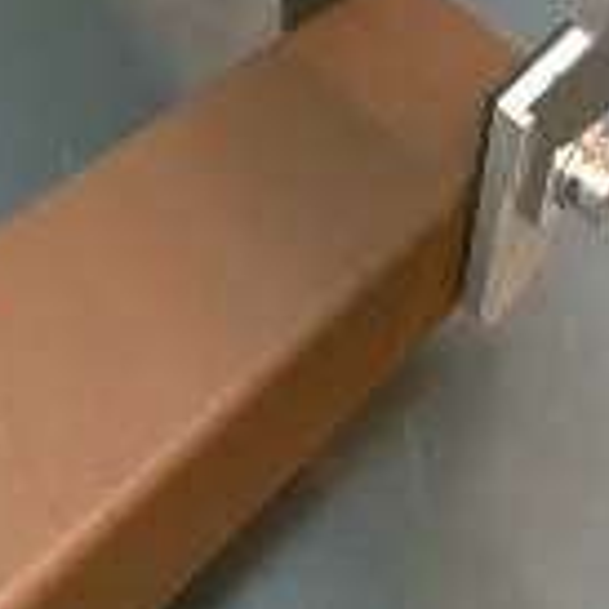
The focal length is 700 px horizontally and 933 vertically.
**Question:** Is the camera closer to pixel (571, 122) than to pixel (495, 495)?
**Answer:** yes

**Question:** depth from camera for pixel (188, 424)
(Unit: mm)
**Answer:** about 106 millimetres

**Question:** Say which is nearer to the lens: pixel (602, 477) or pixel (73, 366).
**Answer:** pixel (73, 366)

